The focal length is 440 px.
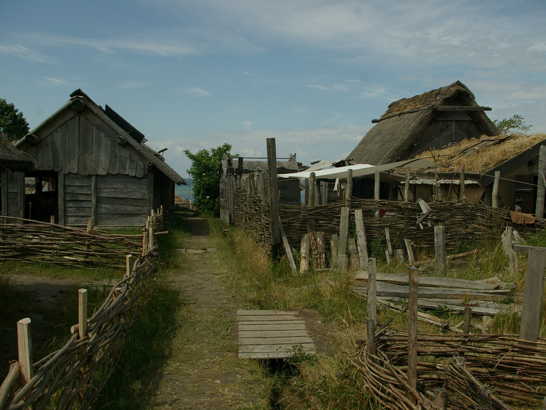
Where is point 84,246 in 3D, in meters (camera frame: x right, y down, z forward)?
(-3.63, 0.80, 8.40)

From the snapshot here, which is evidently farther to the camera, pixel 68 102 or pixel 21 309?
pixel 68 102

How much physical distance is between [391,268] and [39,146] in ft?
33.6

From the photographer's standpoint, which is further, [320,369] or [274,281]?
[274,281]

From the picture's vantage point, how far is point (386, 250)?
27.4 feet

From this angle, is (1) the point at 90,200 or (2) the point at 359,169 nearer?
(2) the point at 359,169

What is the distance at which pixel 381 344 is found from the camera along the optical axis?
380 cm

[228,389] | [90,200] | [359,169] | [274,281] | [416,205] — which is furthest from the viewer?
[90,200]

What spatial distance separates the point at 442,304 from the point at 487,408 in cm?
316

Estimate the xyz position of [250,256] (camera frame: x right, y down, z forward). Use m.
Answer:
(-0.47, 1.10, 9.31)

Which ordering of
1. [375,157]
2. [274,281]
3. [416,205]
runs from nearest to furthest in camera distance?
[274,281]
[416,205]
[375,157]

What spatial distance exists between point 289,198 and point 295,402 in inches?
515

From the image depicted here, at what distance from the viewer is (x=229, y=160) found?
63.5ft

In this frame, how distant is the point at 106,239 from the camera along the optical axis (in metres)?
8.06

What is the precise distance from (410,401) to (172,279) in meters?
5.85

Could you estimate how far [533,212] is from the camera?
10.7m

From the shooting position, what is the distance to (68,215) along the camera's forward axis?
41.4ft

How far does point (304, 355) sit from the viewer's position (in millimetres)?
4621

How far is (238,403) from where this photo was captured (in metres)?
3.85

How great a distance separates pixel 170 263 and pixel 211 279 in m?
1.28

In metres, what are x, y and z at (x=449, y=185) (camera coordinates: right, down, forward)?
(4.51, -0.49, 11.12)

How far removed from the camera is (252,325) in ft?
18.7

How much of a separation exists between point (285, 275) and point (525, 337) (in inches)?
179
